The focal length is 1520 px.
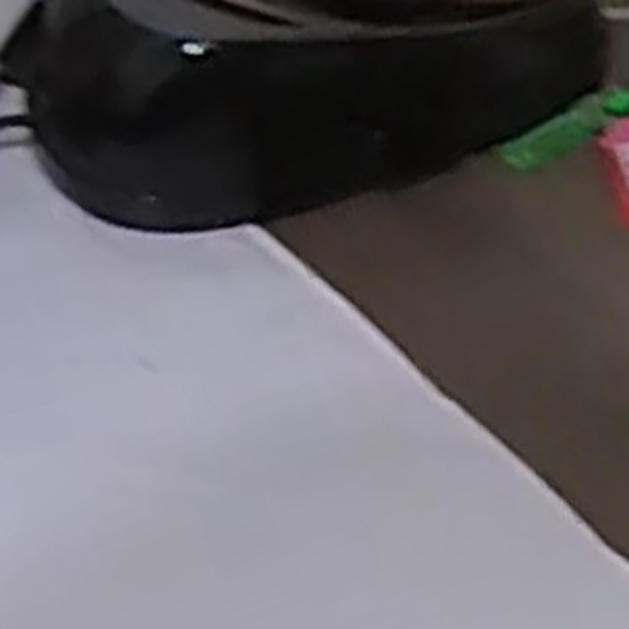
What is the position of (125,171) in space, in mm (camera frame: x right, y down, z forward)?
(-86, -65, 700)

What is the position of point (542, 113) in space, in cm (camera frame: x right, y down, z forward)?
(11.4, -10.0, 75.1)

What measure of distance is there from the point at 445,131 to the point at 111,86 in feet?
0.520

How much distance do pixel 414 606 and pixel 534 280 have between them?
199mm

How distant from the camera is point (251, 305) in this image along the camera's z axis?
65.5 centimetres

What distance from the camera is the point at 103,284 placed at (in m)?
0.665

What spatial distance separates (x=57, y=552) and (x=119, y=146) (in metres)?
0.214

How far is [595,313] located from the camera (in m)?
0.667

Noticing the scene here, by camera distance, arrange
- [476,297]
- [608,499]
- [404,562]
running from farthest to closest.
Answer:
[476,297], [608,499], [404,562]

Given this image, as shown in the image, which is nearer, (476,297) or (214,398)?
(214,398)

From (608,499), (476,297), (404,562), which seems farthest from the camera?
(476,297)

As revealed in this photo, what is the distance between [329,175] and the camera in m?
0.703

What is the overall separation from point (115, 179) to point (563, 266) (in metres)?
0.209

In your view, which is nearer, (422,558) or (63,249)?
(422,558)

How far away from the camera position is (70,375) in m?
0.623

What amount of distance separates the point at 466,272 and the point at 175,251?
0.431ft

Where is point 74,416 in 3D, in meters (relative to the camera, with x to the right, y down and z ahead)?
(-0.094, 0.040, 0.608)

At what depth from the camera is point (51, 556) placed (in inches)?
22.12

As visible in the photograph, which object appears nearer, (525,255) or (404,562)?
(404,562)

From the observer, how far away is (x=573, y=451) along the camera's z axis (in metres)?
0.617

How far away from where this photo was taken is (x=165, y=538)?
0.556 m

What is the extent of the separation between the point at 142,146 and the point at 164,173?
0.016 metres

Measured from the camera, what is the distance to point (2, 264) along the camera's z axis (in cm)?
66.9
